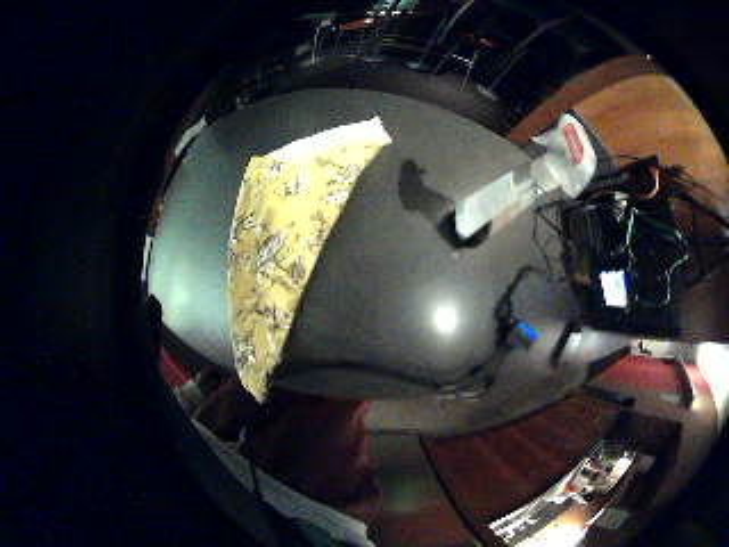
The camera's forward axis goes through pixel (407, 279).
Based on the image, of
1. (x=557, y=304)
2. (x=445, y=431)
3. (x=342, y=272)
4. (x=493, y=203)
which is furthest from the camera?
(x=445, y=431)

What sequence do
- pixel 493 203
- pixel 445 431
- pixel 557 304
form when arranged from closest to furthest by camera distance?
pixel 493 203 → pixel 557 304 → pixel 445 431

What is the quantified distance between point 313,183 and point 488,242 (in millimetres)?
316

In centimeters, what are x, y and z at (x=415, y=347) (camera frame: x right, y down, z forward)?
(1.2, 10.9, 26.7)

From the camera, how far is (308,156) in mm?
213

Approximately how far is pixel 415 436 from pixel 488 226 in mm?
1479

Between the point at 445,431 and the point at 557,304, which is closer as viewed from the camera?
the point at 557,304

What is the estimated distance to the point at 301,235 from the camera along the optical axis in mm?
208

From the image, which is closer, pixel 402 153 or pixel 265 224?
pixel 265 224

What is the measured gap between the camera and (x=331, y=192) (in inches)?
8.29

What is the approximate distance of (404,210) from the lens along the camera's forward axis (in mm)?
275

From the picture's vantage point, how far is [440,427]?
40.44 inches

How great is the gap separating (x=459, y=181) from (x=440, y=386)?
384 mm

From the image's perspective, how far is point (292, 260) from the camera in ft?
0.677

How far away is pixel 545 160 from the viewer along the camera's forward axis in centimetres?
11.4

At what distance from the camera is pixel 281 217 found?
0.682 feet

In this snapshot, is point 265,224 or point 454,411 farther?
point 454,411

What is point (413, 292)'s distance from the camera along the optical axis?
0.271 metres

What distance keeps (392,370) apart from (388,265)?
0.168m

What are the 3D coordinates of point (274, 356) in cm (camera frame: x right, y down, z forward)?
(-19.0, 11.0, 19.1)

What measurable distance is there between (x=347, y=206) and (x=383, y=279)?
0.132 metres

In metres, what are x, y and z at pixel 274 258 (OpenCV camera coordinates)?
(-0.189, -0.030, 0.204)

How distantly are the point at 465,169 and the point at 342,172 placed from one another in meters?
0.247
